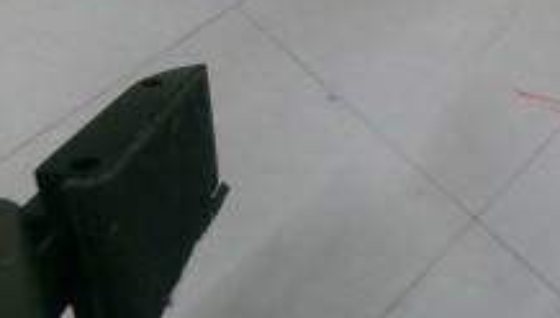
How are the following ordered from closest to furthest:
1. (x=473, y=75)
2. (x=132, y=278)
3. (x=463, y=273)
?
(x=132, y=278) → (x=463, y=273) → (x=473, y=75)

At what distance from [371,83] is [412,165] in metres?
0.027

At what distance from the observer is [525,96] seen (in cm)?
14.7

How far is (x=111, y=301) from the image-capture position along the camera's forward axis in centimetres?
8.0

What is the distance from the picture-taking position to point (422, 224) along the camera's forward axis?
13.4 centimetres

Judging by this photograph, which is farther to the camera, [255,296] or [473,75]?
[473,75]

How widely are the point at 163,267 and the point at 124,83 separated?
3.21 inches

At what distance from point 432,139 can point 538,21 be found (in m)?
0.055

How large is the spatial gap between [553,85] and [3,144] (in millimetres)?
147

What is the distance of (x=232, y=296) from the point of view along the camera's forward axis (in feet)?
0.428

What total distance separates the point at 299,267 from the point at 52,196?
0.067 metres

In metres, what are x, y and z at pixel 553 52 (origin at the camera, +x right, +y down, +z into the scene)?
(0.080, -0.032, 0.153)

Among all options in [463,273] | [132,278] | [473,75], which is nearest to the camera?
[132,278]

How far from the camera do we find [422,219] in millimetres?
134

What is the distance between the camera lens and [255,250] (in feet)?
0.443

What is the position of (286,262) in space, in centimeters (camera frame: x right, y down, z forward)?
(0.2, 2.4, 13.3)

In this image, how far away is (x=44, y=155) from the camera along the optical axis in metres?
0.150

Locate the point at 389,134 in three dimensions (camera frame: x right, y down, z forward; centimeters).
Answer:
(2.9, -0.6, 14.6)

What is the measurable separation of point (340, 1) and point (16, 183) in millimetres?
99

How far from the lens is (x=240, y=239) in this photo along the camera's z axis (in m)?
0.136

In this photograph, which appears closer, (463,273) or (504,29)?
(463,273)

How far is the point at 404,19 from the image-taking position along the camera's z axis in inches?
6.39

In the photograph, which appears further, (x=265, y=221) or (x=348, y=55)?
(x=348, y=55)
